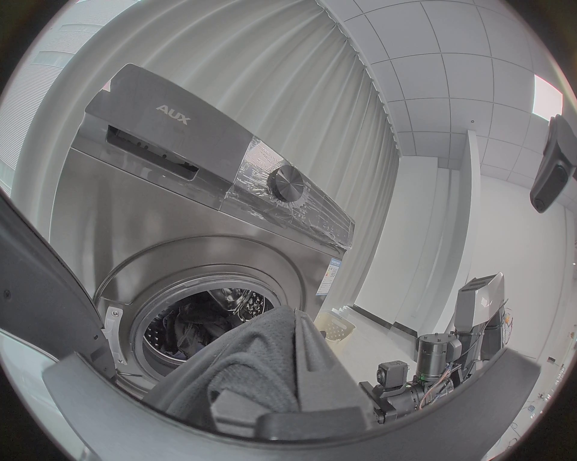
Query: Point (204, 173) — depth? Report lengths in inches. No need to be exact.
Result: 6 in.
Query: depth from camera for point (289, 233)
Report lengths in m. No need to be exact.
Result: 0.28 m.
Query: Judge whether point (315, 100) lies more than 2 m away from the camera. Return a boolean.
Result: False
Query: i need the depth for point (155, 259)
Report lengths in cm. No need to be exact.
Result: 16 cm.
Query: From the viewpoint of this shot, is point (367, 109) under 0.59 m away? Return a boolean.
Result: False
